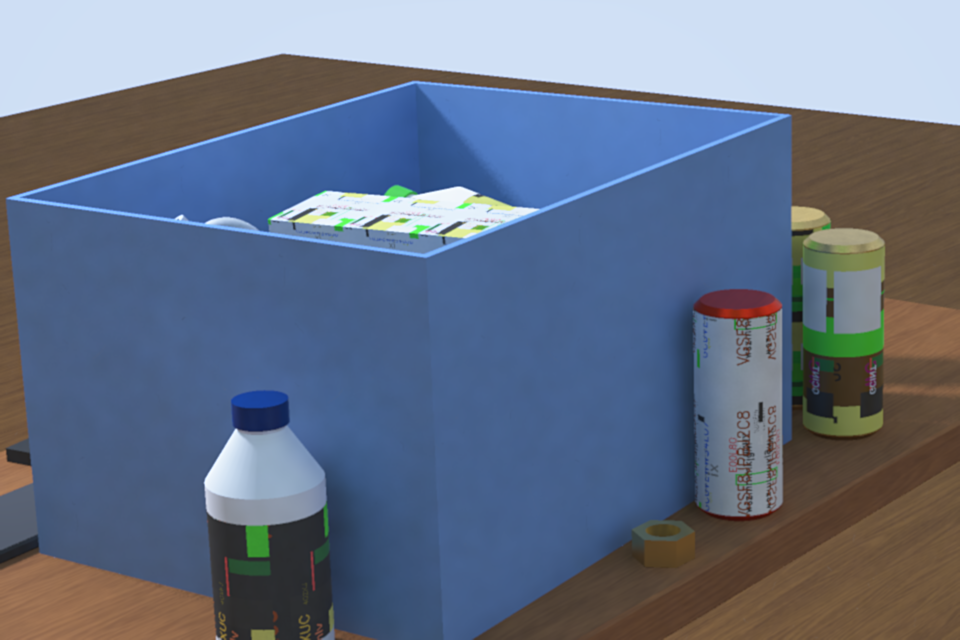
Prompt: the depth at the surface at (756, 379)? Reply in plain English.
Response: 1.4 m or so.

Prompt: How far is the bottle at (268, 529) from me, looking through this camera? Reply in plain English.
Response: Looks like 1.2 m.

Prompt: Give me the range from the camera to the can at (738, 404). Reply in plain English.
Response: The camera is 1.4 m from the can at (738, 404).

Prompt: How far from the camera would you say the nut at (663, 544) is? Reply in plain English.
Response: Its depth is about 1.4 m.

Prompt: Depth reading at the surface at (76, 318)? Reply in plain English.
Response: Close to 1.3 m.

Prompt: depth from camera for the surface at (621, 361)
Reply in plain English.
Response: About 1.4 m from the camera.

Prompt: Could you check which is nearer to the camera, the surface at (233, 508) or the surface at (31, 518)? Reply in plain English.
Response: It's the surface at (233, 508).

